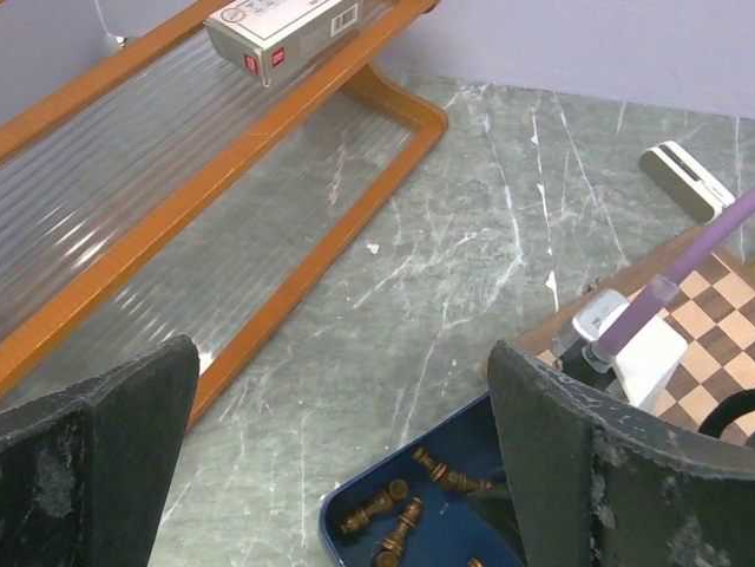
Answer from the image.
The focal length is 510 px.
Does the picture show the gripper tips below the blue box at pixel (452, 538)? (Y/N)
N.
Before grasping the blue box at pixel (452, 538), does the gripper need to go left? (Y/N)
N.
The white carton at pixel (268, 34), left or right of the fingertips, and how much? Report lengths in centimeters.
Left 6.2 centimeters.
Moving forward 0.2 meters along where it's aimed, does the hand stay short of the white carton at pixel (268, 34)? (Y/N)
Y.
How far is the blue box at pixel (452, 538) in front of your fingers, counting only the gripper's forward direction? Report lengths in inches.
0.5 inches.
